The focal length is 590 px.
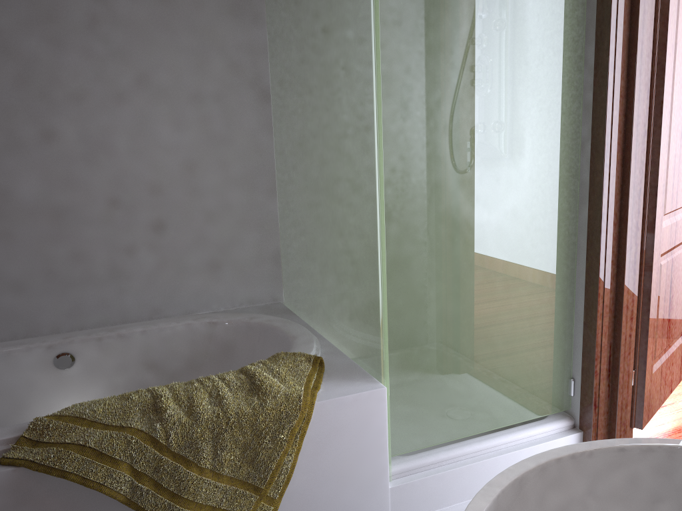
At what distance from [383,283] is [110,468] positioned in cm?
84

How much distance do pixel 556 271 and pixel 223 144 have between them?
4.58 feet

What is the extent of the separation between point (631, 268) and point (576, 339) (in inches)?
12.0

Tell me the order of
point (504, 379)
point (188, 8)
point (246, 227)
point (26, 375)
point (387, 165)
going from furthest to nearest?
point (246, 227), point (188, 8), point (26, 375), point (504, 379), point (387, 165)

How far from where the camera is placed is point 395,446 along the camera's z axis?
183 centimetres

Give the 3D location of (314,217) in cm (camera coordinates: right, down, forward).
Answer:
(-10, -14, 216)

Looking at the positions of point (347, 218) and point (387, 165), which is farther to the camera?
point (347, 218)

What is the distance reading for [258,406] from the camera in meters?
1.57

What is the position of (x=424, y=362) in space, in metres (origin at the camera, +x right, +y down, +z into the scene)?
(0.26, 0.33, 1.82)

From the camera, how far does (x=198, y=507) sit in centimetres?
149

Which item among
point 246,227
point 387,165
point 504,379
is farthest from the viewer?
point 246,227

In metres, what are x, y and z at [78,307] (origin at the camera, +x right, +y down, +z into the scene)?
(-1.04, 0.20, 2.34)

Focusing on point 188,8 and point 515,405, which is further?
point 188,8

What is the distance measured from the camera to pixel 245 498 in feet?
5.10

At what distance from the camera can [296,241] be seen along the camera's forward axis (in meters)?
2.39

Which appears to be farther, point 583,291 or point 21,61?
point 21,61

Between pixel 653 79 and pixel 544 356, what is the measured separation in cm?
95

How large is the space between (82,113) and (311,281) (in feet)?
3.52

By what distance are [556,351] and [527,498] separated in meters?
1.60

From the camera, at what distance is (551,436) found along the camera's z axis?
6.67 feet

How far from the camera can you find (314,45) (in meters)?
1.97

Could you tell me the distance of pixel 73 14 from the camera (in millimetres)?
2165

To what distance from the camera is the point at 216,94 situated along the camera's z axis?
2.41 metres
